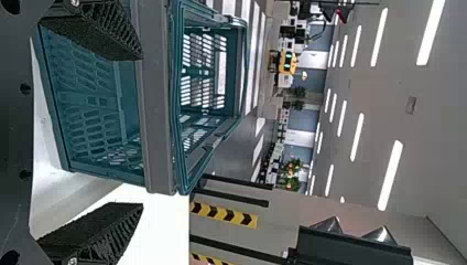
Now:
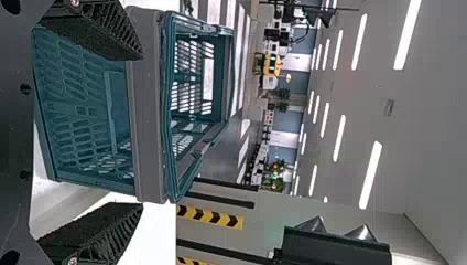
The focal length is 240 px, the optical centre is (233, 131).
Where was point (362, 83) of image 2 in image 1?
[382, 80]
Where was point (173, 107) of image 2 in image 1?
[185, 102]
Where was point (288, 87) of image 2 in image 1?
[303, 85]
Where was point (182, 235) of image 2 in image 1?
[195, 232]
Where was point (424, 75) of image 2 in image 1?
[451, 70]
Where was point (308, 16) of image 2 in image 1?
[325, 11]
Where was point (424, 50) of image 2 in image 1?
[451, 43]
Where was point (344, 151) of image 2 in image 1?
[361, 151]
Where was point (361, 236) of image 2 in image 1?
[380, 239]
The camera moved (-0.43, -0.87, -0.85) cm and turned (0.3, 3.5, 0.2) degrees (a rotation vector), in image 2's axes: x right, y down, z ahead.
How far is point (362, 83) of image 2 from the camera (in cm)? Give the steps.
Same point in image 1: (382, 80)
Lens distortion: small
Without the rotation = (382, 80) rotated by (-0.3, -3.5, -0.2) degrees = (362, 83)
Disparity in x = 362 − 362 = 0 px, too small to triangulate
Estimated depth ≈ 502.4 cm
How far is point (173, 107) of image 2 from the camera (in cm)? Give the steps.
Same point in image 1: (185, 102)
Lens distortion: small
Without the rotation = (185, 102) rotated by (-0.3, -3.5, -0.2) degrees = (169, 103)
Disparity in x = 169 − 173 = -4 px, too small to triangulate
Estimated depth ≈ 53.7 cm
